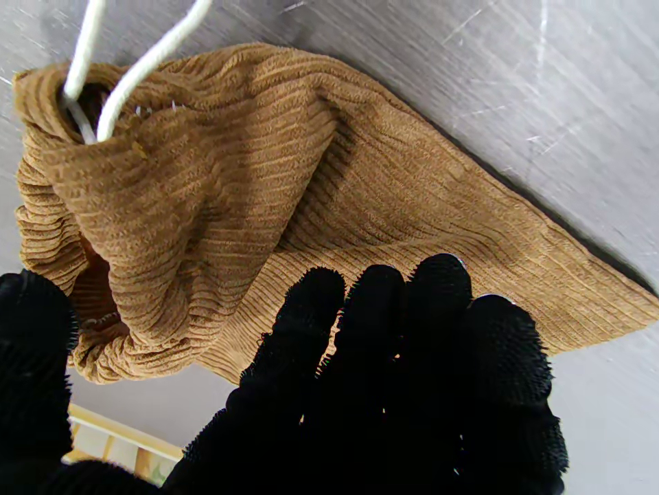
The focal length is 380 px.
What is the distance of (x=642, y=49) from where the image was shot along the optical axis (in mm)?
95

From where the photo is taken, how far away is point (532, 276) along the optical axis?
0.141 metres

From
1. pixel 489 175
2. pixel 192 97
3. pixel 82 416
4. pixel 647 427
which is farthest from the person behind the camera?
pixel 82 416

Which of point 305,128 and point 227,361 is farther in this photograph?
point 227,361

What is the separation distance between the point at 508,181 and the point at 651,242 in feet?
0.173

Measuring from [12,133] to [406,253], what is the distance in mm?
159

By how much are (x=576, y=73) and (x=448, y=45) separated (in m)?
0.032

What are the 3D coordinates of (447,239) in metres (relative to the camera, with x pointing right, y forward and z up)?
(0.041, 0.137, 0.003)

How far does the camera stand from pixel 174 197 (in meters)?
0.093

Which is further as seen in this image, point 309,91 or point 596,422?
point 596,422

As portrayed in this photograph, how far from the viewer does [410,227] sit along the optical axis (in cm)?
13.5

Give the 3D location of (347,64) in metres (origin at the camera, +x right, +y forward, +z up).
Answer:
(0.004, 0.104, 0.049)

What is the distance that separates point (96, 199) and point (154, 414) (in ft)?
1.110

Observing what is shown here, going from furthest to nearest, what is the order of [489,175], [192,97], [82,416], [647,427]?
[82,416]
[647,427]
[489,175]
[192,97]

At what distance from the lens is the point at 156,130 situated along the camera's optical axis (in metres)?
0.086

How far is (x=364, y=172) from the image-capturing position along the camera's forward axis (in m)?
0.121

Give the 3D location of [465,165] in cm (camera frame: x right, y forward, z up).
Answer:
(3.9, 11.4, 2.3)

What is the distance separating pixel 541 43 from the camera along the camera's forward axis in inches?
3.80

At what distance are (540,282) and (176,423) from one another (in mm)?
352

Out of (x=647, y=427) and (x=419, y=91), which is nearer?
(x=419, y=91)

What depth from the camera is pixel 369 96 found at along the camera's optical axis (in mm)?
103

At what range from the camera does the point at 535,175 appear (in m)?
0.120

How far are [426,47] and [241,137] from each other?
52mm
